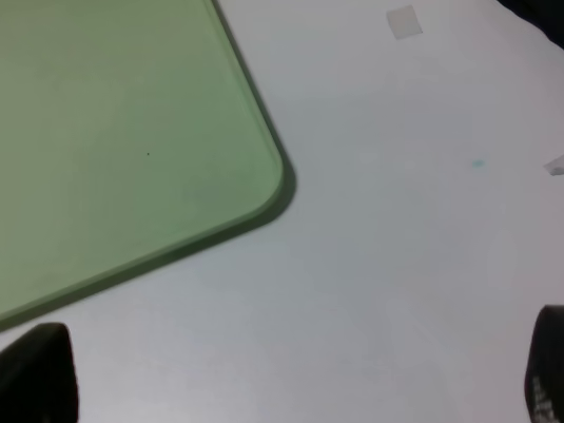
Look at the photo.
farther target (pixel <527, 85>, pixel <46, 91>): pixel <46, 91>
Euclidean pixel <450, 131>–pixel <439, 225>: 6.9 centimeters
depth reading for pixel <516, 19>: 45.4 centimeters
